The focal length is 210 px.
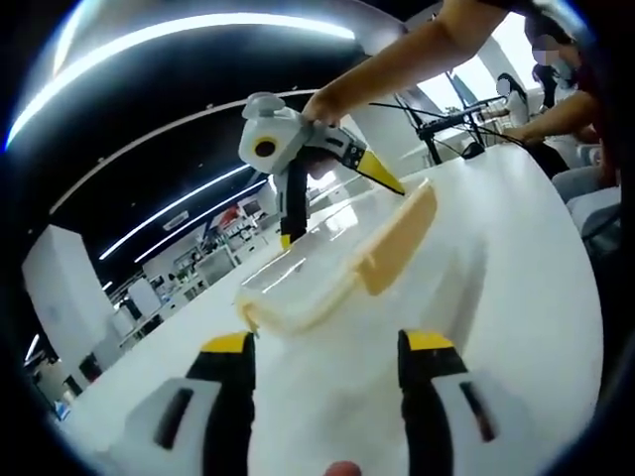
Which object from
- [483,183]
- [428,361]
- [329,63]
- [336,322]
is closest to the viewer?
[428,361]

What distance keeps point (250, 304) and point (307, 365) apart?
3.68 inches

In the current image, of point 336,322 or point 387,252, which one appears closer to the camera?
point 387,252

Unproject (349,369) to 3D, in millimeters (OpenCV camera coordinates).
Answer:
(21, 100, 135)

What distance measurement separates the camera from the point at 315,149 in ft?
0.761

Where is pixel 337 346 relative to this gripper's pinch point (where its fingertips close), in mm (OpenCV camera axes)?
(16, 46, 42)

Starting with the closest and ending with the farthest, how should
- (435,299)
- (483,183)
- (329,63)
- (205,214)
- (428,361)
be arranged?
(428,361) → (435,299) → (483,183) → (329,63) → (205,214)

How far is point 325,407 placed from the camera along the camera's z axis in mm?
109

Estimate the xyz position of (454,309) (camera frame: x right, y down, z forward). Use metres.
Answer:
(0.099, 0.054, 0.127)

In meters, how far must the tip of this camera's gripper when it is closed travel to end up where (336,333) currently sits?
0.075

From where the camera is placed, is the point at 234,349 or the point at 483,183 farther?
the point at 483,183

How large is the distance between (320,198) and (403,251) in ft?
10.398

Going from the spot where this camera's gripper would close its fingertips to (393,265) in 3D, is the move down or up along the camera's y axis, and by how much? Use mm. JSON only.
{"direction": "up", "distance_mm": 35}

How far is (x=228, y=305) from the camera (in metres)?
0.462

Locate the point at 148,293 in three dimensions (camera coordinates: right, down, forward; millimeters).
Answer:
(-1950, 626, 1683)

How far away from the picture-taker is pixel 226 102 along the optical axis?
2.434m

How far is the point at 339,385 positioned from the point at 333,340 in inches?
2.15

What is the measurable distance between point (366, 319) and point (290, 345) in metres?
0.087

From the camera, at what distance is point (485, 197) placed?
23.8 centimetres

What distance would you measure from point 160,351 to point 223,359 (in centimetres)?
58.7

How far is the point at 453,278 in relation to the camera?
0.158 metres

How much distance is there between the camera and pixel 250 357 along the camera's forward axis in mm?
82

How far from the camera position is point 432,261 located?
20.2cm

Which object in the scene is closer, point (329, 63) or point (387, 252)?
point (387, 252)

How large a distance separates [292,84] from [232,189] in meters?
3.334

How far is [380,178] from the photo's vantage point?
0.181 metres

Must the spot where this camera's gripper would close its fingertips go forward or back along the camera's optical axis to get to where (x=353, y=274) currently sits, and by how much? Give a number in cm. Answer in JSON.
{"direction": "back", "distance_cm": 2.3}
